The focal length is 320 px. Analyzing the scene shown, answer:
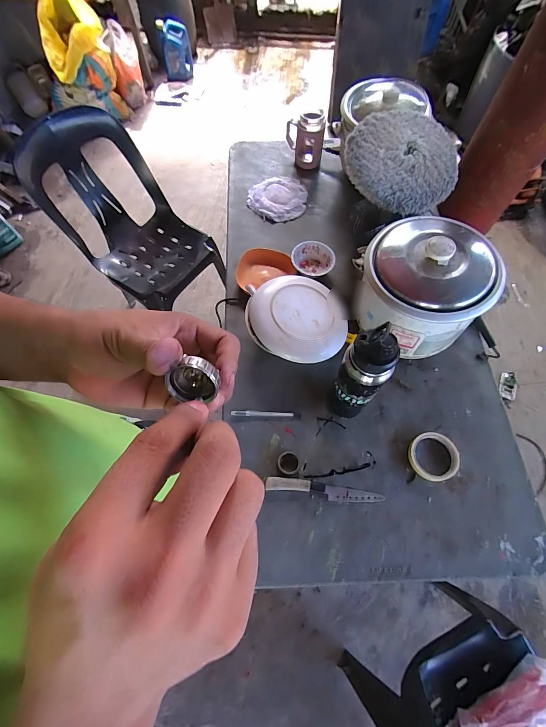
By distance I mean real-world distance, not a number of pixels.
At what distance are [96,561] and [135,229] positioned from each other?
56.83 inches

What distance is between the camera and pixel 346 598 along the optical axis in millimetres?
1172

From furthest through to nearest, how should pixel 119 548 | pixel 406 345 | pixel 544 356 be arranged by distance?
1. pixel 544 356
2. pixel 406 345
3. pixel 119 548

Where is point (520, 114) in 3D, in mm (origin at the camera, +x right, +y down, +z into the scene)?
(540, -544, 708)

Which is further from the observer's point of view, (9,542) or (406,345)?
(406,345)

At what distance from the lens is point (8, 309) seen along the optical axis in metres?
0.25

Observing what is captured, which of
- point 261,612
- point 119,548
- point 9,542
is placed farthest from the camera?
point 261,612

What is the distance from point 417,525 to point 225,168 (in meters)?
2.27

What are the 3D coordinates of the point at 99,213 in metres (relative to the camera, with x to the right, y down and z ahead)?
(-0.659, -0.571, 1.232)

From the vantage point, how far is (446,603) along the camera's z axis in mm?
1162

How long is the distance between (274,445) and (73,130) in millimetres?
1155

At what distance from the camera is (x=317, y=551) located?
586 millimetres

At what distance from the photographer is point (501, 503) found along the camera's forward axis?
62.8 cm

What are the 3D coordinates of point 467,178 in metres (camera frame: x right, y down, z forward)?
(0.511, -0.487, 0.852)

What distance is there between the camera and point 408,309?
1.886ft

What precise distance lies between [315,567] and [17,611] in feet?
1.65

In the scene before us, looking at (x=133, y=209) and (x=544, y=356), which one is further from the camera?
(x=133, y=209)

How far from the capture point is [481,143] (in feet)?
2.60

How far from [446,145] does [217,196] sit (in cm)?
159.0

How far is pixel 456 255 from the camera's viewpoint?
59.4 centimetres

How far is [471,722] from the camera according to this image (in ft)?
2.32

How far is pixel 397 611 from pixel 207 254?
59.44 inches

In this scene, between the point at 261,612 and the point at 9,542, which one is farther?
the point at 261,612
